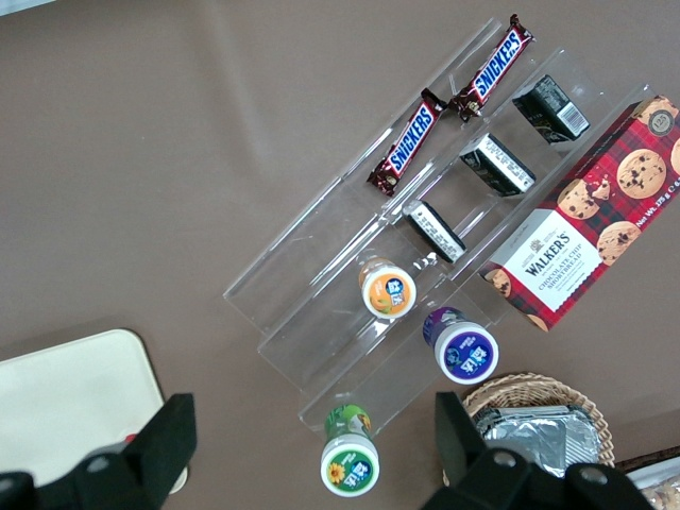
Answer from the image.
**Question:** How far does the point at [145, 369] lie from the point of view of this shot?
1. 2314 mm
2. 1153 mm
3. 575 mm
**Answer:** 3

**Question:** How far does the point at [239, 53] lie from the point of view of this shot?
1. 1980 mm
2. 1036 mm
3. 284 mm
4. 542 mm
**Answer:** 4

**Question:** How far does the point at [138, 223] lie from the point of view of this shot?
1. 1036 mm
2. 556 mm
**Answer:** 2

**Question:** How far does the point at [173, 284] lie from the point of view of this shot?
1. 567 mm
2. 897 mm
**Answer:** 1

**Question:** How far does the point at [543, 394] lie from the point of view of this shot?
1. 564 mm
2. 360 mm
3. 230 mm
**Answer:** 1

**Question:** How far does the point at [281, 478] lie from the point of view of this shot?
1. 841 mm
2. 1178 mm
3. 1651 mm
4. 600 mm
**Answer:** 4

